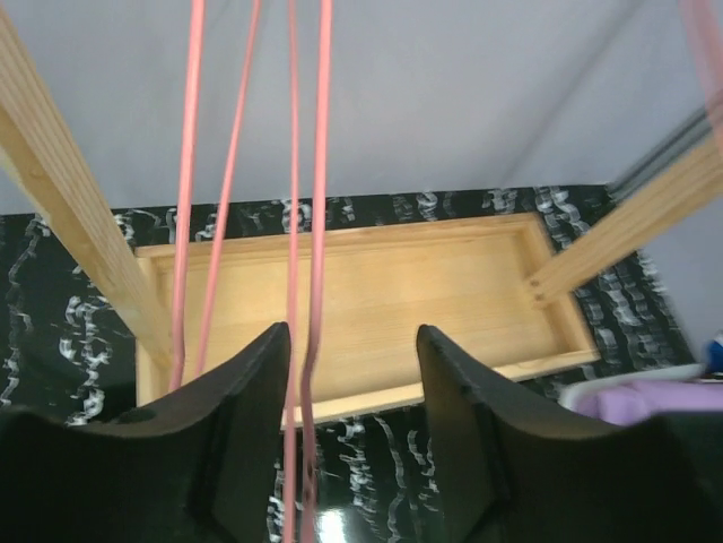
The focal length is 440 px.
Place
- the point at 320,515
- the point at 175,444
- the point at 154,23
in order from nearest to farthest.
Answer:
the point at 175,444
the point at 154,23
the point at 320,515

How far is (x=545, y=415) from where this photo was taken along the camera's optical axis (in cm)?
7.2

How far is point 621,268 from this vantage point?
0.738m

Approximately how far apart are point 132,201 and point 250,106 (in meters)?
0.236

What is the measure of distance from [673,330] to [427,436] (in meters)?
0.461

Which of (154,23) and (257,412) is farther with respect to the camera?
(154,23)

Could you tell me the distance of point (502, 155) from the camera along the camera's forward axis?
0.676 meters

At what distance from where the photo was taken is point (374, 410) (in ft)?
1.774

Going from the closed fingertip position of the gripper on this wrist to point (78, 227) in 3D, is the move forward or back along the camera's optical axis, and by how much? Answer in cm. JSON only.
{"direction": "forward", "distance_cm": 9.7}

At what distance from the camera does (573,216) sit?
0.768 meters

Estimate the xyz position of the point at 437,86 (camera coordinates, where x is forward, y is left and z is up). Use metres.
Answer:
(0.518, -0.088, 0.223)

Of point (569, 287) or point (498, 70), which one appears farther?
point (569, 287)

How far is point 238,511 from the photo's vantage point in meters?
0.082

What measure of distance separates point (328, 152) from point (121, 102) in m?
0.246

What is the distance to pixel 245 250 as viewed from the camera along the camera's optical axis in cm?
57.1

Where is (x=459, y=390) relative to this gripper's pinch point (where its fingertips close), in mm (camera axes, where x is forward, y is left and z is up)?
(-60, -21, -4)

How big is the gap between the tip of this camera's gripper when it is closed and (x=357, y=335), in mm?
441

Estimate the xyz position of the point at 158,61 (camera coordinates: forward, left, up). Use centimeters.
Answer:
(41.6, 19.5, 20.4)

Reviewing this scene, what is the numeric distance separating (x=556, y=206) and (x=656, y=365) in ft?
0.985

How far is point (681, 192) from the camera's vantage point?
421mm

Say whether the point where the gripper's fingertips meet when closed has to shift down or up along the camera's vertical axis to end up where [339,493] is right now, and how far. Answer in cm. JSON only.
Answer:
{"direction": "down", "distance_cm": 23.1}

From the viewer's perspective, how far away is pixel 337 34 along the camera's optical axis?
1.404 feet

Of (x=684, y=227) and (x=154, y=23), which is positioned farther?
(x=684, y=227)

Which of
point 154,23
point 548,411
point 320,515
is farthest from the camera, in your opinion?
point 320,515

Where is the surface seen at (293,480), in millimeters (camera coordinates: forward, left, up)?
(491, 78, -229)

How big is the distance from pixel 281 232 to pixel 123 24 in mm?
317

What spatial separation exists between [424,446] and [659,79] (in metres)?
0.574
